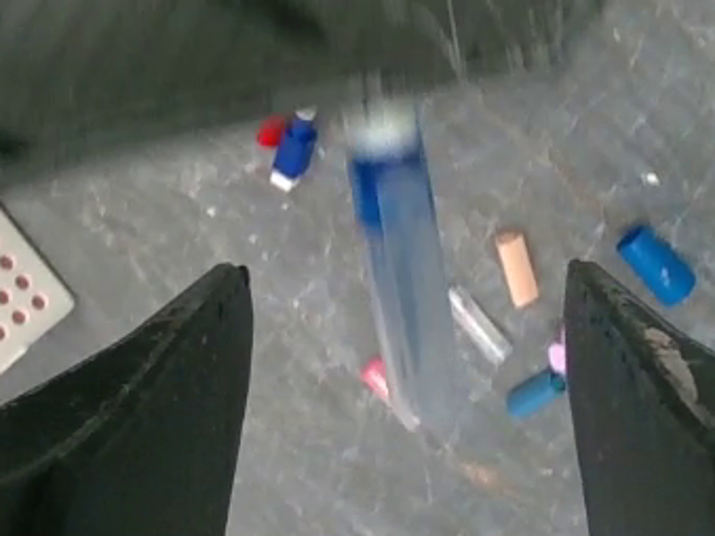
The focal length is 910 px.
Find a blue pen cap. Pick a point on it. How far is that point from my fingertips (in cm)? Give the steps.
Where the fingertips would meet: pixel (405, 279), depth ≈ 14.9 cm
Blue pen cap: pixel (648, 256), depth ≈ 35.4 cm
Ahead = object depth - fingertip depth = 35.4 - 14.9 = 20.5 cm
Right of the fingertips ≈ 9.2 cm
Down from the fingertips ≈ 1.7 cm
Distance = sqrt(ahead^2 + right^2 + down^2) = sqrt(20.5^2 + 9.2^2 + 1.7^2) = 22.5 cm
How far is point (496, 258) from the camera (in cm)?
40.1
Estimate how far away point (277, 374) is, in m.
0.499
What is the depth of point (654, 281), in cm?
35.6
